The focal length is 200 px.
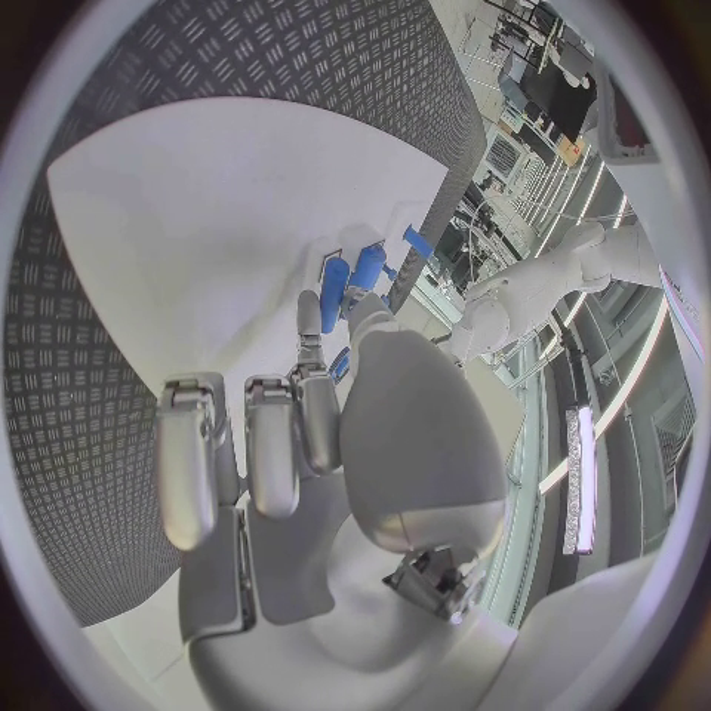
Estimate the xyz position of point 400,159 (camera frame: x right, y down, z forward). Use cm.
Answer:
(4.5, -13.6, 13.7)

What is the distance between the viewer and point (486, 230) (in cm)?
59.3

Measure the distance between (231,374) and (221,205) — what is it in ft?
0.32

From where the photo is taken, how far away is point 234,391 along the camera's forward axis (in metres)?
0.15

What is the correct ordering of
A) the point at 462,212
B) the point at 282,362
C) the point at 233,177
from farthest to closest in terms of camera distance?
the point at 462,212
the point at 282,362
the point at 233,177

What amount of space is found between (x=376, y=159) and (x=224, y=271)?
120mm

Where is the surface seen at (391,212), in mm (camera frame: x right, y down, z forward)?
(45, -119, 185)

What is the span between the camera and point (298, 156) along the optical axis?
0.246ft

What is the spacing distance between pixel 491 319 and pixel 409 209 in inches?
8.48

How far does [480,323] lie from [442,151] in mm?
236

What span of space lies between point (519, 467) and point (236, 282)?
2.65m

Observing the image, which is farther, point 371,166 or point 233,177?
point 371,166

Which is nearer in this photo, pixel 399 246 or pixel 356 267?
pixel 356 267

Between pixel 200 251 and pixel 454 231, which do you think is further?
pixel 454 231

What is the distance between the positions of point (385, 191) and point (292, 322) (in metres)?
0.12

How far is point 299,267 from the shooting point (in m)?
0.13

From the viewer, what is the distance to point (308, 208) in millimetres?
101

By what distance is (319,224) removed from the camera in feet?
0.38

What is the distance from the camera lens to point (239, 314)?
0.11m

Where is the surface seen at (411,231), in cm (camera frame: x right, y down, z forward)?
(8.2, -13.0, 23.6)

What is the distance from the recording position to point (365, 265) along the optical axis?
0.493 feet

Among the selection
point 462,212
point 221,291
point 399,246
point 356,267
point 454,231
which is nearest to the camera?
point 221,291

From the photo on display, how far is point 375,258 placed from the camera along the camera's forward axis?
14.9 cm
